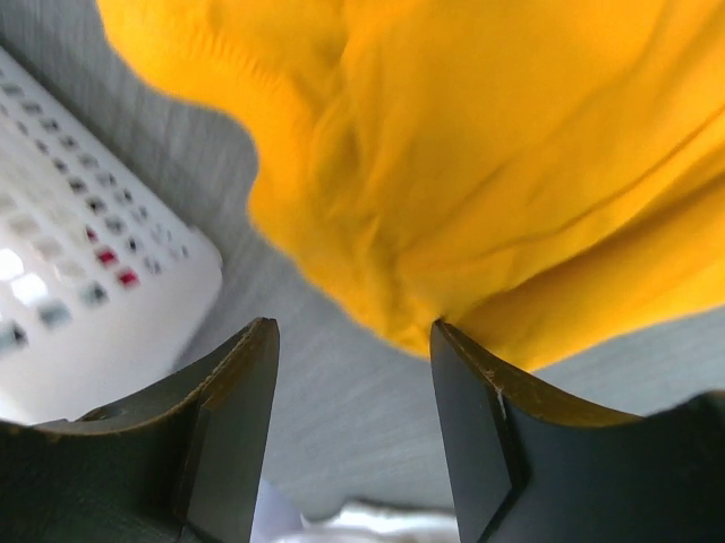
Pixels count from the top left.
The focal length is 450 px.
**Question:** nearer the camera? point (x=270, y=294) or point (x=647, y=105)
**Answer:** Point (x=647, y=105).

**Question:** Range to point (x=685, y=59) in cm?
**Answer:** Roughly 9.1 cm.

**Question:** Range to point (x=486, y=200) in cm?
**Answer:** Roughly 12.7 cm.

